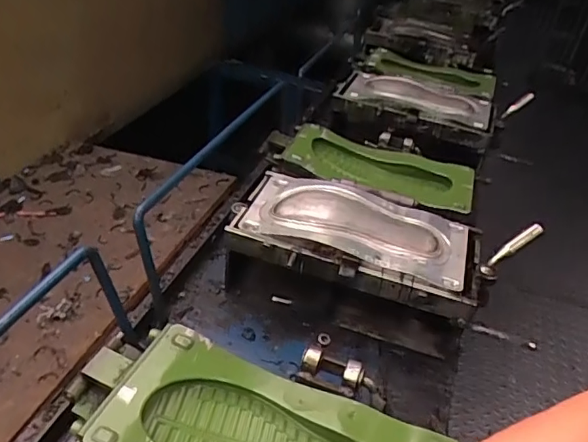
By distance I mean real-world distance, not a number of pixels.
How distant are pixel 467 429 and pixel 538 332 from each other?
23.87 inches

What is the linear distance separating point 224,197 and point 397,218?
1.399 feet

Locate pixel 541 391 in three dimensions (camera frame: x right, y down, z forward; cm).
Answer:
(83.5, 57.4, 174.3)

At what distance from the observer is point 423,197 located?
1086mm

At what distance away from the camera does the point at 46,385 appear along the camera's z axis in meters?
0.734

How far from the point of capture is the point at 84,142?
52.33 inches

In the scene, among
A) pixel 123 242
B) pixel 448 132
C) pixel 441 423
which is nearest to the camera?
pixel 441 423

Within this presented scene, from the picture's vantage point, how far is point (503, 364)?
5.799 feet

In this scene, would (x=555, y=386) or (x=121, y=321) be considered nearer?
(x=121, y=321)

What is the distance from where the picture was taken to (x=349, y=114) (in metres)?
1.395

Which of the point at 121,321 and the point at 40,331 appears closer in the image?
the point at 121,321

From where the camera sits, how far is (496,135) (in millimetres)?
1354

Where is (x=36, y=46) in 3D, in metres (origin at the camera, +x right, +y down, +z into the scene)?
(-0.593, -0.402, 1.187)

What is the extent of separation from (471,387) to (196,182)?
1136 millimetres

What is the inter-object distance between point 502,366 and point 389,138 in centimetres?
104.9

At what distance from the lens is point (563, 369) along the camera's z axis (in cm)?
182.4

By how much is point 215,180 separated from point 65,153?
1.282 feet

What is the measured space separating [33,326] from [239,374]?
1.378 feet

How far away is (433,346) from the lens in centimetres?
87.9

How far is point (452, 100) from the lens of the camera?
1.386 metres

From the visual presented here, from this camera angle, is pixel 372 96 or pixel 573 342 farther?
pixel 573 342

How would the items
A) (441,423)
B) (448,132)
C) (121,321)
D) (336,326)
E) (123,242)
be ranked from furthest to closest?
(448,132), (123,242), (336,326), (441,423), (121,321)

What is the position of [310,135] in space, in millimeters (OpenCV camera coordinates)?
(33, -177, 1071)
